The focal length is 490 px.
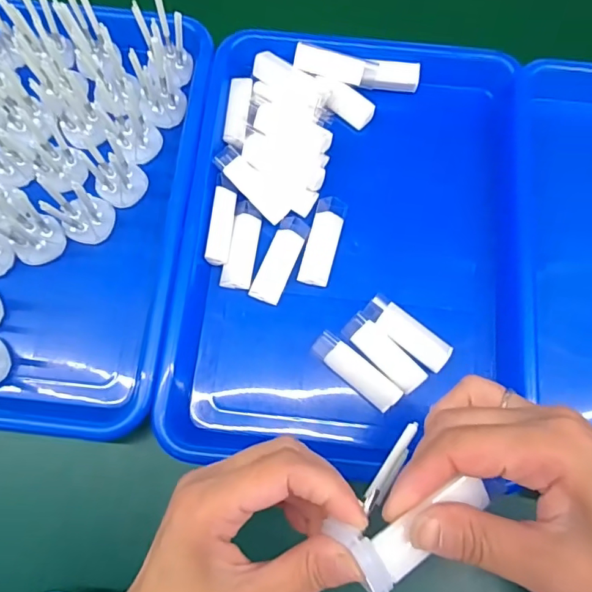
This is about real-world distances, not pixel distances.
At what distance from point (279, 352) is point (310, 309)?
0.129 feet

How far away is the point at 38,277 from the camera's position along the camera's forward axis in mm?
362

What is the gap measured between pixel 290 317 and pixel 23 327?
0.633 feet

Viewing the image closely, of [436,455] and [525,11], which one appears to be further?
[525,11]

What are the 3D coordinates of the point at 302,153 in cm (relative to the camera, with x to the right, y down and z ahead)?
(0.5, -10.8, 36.9)

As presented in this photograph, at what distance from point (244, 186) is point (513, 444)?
0.253m

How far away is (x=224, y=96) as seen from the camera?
1.255ft

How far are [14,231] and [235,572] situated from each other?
0.896 feet

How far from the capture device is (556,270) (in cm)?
48.4

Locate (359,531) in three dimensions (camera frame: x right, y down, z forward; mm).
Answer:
(26, 97, 201)

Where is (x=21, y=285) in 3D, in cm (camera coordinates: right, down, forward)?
(-20.3, -0.7, 36.0)

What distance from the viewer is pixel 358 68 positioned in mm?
384

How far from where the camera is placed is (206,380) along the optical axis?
34.2 cm

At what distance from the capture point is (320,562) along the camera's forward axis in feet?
0.669

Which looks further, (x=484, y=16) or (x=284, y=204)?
(x=484, y=16)

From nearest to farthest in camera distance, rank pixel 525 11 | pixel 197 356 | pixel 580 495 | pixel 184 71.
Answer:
pixel 580 495 → pixel 197 356 → pixel 184 71 → pixel 525 11

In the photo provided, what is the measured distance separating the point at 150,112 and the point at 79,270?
13.5 cm

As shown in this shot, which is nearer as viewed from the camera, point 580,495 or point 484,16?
point 580,495

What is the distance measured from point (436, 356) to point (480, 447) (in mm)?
150

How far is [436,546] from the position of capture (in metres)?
0.191

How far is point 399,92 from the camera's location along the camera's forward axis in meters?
0.397

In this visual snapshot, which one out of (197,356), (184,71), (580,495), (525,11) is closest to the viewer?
(580,495)

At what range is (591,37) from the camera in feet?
4.698
